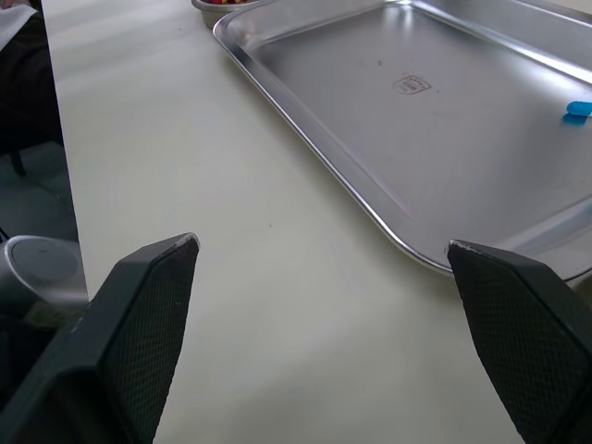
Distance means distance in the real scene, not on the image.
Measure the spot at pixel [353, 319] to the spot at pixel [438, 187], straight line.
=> 84 millimeters
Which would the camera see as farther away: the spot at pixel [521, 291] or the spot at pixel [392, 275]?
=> the spot at pixel [392, 275]
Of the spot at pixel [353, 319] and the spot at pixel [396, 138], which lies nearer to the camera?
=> the spot at pixel [353, 319]
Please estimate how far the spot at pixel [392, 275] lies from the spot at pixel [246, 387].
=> 73 millimeters
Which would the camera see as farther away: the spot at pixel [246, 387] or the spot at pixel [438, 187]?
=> the spot at pixel [438, 187]
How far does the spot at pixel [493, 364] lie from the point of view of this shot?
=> 79 millimeters
